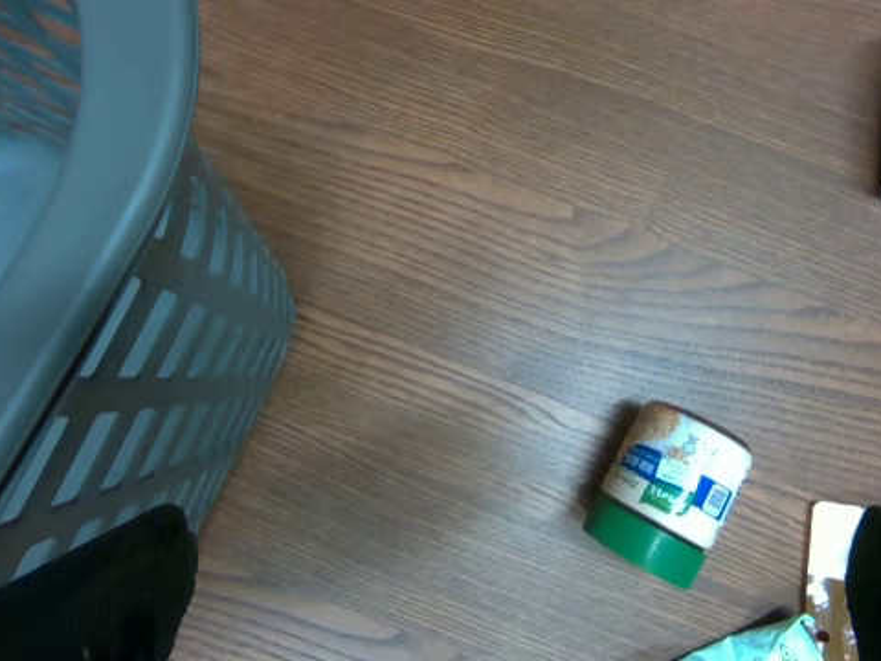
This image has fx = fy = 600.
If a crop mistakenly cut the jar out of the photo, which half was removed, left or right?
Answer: right
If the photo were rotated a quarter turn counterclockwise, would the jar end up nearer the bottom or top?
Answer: top
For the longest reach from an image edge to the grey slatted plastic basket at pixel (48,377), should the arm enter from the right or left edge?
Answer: right
